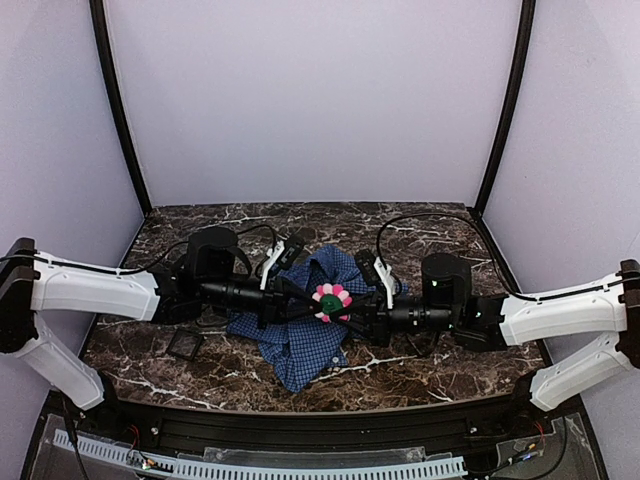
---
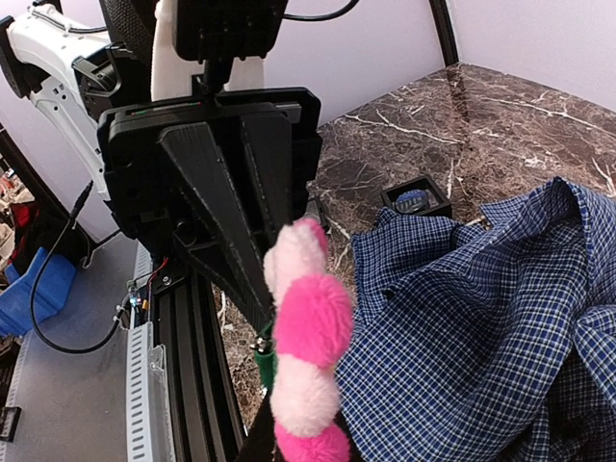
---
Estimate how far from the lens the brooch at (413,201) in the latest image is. Approximately 37.8 cm.
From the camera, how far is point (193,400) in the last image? Approximately 7.8 cm.
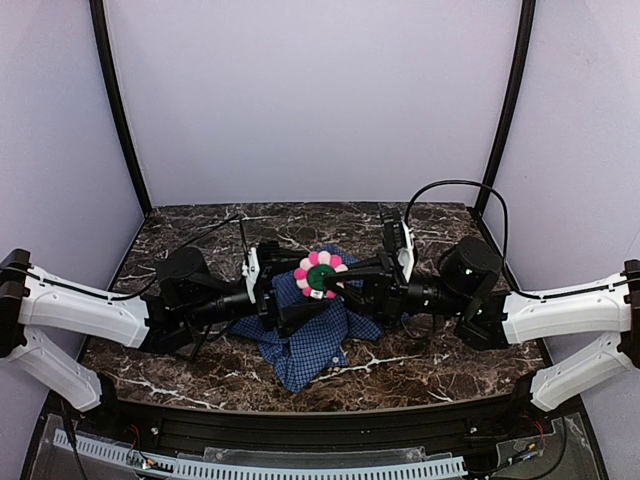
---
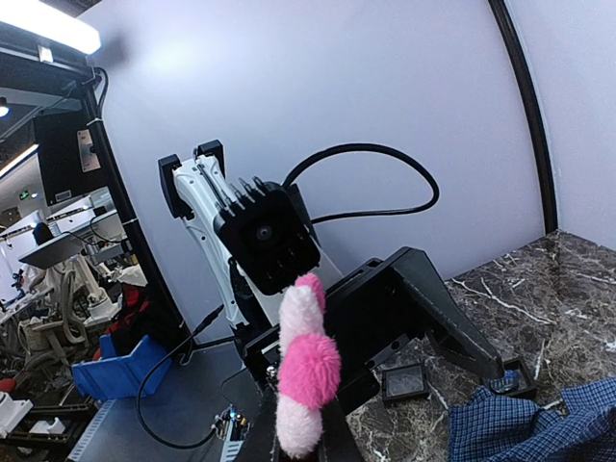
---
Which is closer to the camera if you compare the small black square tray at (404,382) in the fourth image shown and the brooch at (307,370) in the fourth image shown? The brooch.
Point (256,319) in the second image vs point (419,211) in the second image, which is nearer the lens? Point (256,319) in the second image.
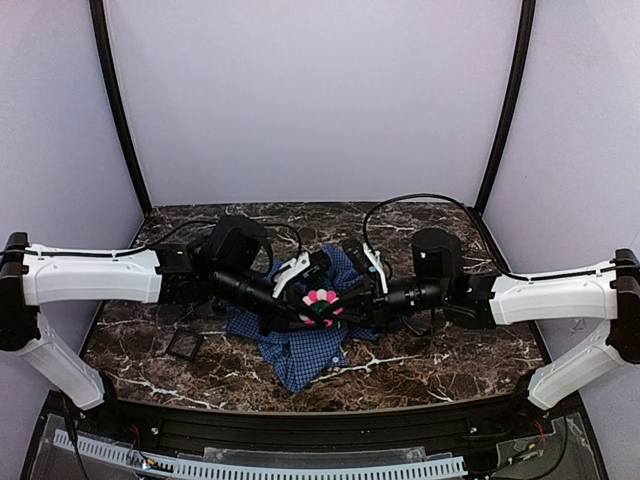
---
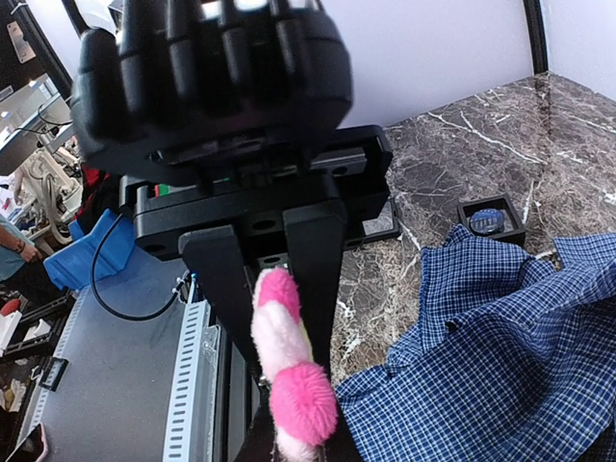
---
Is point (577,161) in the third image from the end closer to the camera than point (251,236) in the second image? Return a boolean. False
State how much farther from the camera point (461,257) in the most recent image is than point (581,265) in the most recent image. Approximately 8.4 cm.
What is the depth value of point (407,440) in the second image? Approximately 7.2 cm.
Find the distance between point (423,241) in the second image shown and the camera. Approximately 30.3 cm.
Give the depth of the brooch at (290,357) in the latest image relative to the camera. Approximately 7.5 cm.
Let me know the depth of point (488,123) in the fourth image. Approximately 66.7 cm.
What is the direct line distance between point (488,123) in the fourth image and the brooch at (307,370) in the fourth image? Approximately 80.2 cm.
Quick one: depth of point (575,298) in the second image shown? Approximately 14.5 cm.
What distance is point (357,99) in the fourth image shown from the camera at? Approximately 65.4 cm.
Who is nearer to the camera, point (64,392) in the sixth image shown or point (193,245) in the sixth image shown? Point (193,245) in the sixth image shown.
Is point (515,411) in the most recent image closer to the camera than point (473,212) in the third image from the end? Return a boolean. True
